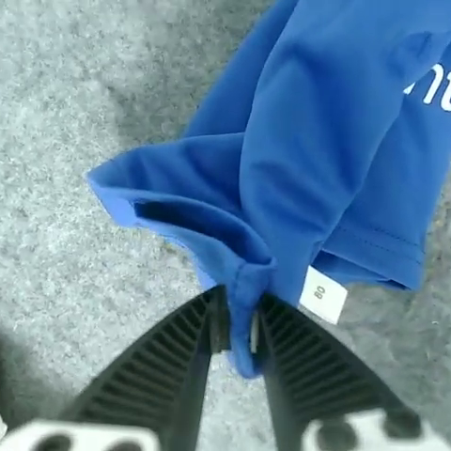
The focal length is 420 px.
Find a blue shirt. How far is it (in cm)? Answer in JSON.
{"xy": [339, 141], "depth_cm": 14.3}
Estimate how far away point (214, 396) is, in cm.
23.3
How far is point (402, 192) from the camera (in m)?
0.174
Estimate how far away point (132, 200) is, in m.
0.142
